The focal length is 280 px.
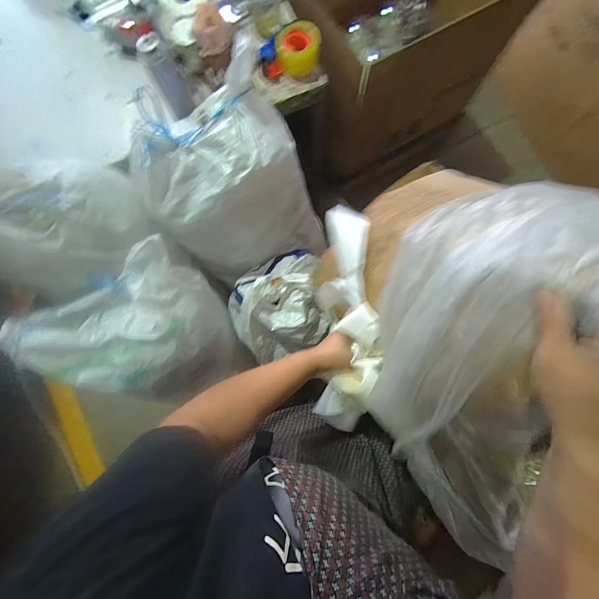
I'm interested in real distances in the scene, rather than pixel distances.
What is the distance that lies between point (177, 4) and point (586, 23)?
1.496m

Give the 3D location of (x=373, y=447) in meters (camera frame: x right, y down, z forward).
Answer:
(0.172, 0.346, 0.666)

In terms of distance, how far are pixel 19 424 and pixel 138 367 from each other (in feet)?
3.879

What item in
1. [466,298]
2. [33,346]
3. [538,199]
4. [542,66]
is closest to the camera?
[466,298]

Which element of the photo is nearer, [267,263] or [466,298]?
[466,298]

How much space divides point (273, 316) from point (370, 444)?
408mm

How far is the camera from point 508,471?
34.2cm

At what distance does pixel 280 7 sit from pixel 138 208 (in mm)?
677

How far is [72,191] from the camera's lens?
2.023 feet

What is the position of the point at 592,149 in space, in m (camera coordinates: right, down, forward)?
(1.254, -0.643, 1.217)

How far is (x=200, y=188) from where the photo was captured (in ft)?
2.224

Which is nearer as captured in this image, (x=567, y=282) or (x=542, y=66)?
(x=567, y=282)

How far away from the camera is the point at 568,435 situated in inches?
8.61

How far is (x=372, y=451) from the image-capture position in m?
0.653

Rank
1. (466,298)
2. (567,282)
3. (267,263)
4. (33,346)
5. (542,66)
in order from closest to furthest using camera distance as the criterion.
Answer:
(567,282) < (466,298) < (33,346) < (267,263) < (542,66)

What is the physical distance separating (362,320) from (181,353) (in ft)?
1.520

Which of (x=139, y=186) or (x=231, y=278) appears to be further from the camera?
(x=231, y=278)

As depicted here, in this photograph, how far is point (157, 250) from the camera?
64.1 centimetres

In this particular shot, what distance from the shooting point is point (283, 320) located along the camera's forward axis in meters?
0.810

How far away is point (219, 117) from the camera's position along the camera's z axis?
0.646 metres

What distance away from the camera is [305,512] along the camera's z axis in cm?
24.9

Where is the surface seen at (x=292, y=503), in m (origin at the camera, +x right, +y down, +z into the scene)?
(-0.006, 0.183, 0.255)

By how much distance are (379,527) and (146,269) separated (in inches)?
24.89
